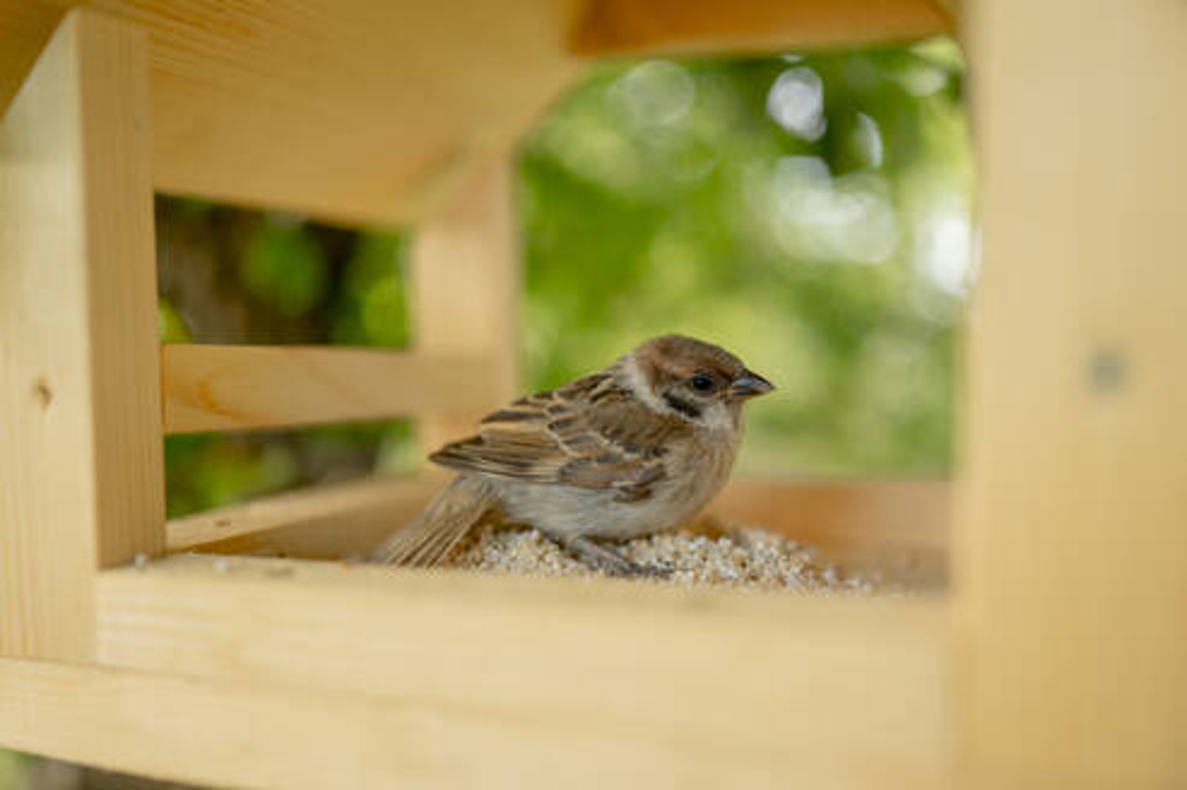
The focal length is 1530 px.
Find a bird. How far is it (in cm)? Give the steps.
Pixel: (593, 456)
Edge pixels: (371, 557), (766, 384)
Size in the image = √((766 - 371)² + (557 - 384)²) = 431 px
True size ≈ 12.0 cm
Distance from the camera = focal length · true size / size in the image = 1530 · 12.0 / 431 = 42.6 cm
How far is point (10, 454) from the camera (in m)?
0.340
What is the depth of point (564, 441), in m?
0.423
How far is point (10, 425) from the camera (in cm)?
34.0
